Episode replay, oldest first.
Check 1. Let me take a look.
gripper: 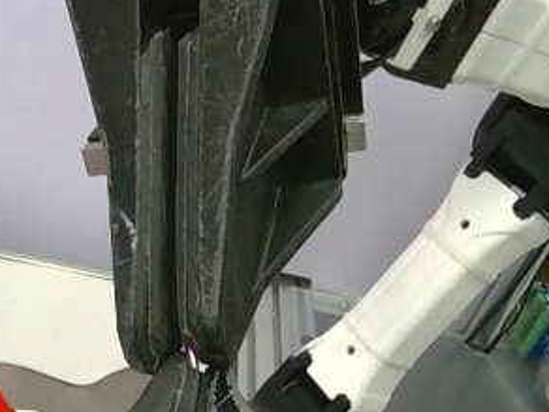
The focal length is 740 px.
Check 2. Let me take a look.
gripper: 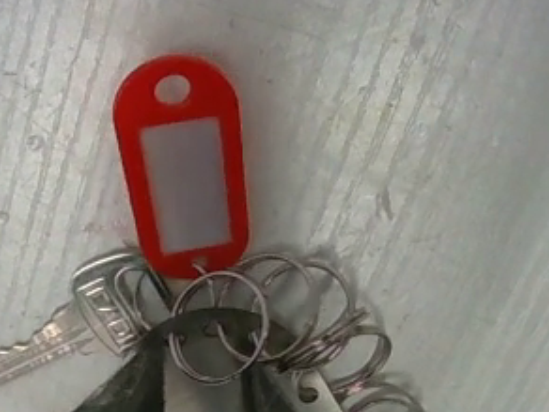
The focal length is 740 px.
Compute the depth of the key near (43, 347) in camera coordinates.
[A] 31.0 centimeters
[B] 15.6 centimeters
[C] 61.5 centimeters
[B]
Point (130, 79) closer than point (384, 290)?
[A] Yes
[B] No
[A]
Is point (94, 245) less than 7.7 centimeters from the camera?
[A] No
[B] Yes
[A]
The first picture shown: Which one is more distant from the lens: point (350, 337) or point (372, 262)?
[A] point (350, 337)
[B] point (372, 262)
[B]
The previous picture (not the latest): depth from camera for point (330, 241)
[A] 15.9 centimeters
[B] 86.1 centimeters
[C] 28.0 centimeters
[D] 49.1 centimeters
[B]
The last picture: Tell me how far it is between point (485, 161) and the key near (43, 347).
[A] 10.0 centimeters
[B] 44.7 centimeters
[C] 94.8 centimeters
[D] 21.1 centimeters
[A]
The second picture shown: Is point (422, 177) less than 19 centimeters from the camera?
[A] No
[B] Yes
[B]
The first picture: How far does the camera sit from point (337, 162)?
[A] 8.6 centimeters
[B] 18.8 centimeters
[B]
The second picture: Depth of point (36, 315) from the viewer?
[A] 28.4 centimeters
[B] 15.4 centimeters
[B]
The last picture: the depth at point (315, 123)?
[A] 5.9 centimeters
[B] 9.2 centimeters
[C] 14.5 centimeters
[C]
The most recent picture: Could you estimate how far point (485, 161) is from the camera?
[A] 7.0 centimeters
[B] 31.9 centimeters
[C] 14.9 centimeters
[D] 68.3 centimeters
[C]
